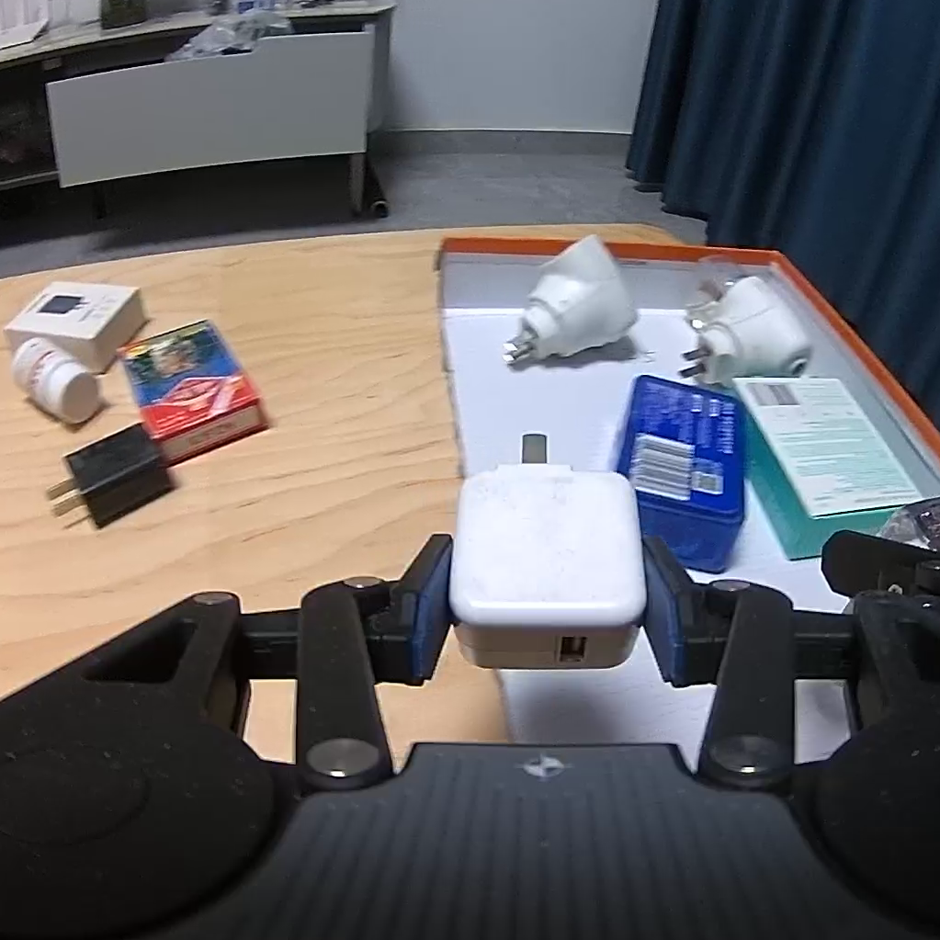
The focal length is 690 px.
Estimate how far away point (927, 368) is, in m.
1.043
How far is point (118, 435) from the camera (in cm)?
27.0
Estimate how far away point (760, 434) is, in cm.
31.6
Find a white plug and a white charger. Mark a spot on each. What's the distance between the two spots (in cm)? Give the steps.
White plug: at (579, 305), depth ≈ 36.5 cm
White charger: at (549, 546), depth ≈ 13.8 cm
Offset across the image ≈ 8.2 cm
Depth offset = 36.5 − 13.8 = 22.7 cm
Distance = √(offset across the image² + depth offset²) = √(8.2² + 22.7²) = 24.1 cm
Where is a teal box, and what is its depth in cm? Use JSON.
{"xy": [819, 467], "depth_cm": 29.8}
